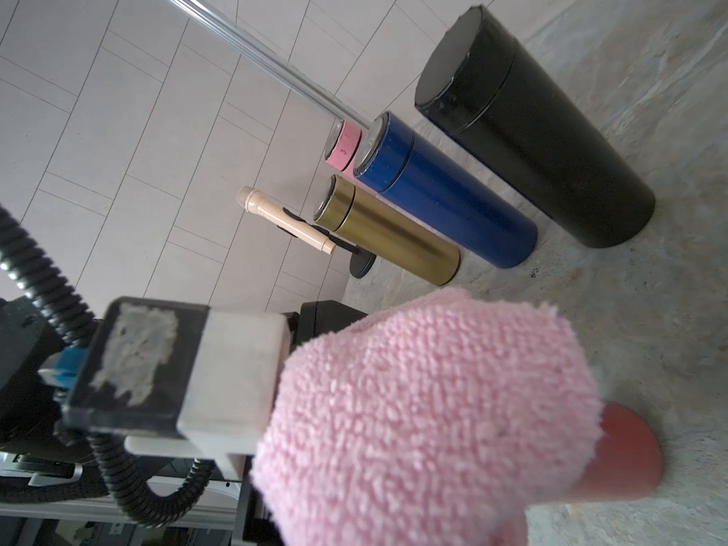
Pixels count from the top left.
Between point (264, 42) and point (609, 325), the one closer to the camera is point (609, 325).
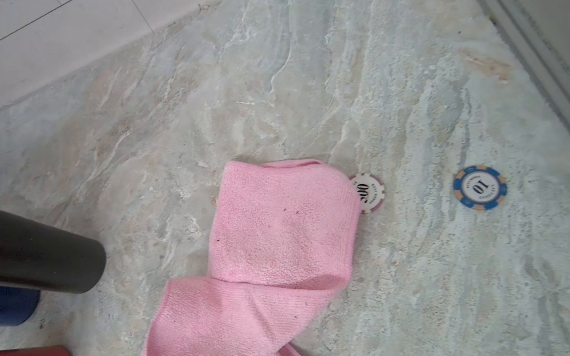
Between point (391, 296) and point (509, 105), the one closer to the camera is point (391, 296).
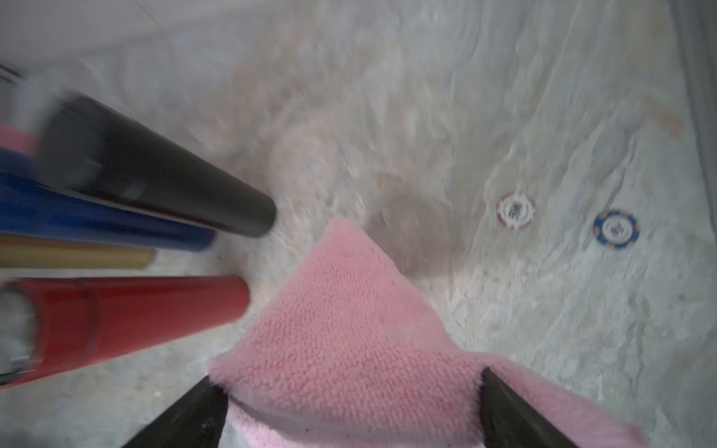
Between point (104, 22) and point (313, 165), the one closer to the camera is point (313, 165).
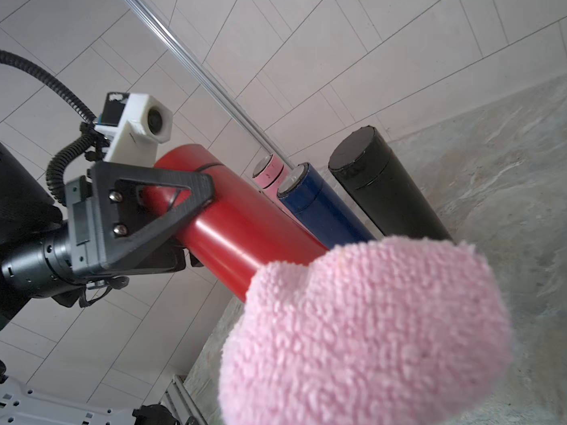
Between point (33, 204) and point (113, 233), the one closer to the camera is point (113, 233).
